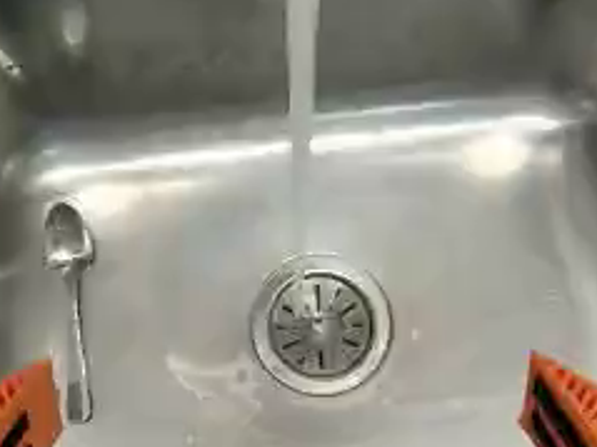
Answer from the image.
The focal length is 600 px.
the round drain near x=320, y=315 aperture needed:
4.3 inches
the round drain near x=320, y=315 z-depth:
19.1 inches
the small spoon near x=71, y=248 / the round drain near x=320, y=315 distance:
8.2 inches
